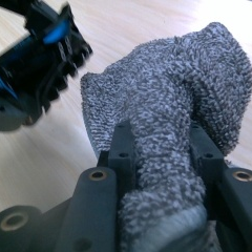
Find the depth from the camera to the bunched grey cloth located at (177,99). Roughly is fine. It's about 3 inches away.
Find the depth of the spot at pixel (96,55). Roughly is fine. It's about 13 inches away.
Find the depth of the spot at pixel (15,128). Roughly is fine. It's about 5 inches away.
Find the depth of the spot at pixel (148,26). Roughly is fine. It's about 14 inches away.
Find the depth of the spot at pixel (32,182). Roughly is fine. It's about 9 inches away.
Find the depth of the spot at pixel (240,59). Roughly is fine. It's about 4 inches away.
